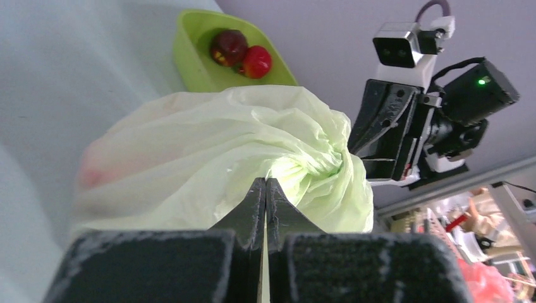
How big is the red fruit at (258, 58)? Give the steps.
Physical size ~ 7.5 cm
Opposite edges: (250, 77), (264, 48)
Apparent size = sqrt((264 - 250)**2 + (77 - 48)**2) = 32 px
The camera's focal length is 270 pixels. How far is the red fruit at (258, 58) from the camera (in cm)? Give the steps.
Distance = focal length * physical size / apparent size = 270 * 7.5 / 32 = 63.3 cm
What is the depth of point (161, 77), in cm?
48.3
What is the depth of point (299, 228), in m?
0.08
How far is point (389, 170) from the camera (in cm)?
29.1
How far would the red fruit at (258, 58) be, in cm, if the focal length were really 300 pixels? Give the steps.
Distance = focal length * physical size / apparent size = 300 * 7.5 / 32 = 70.3 cm
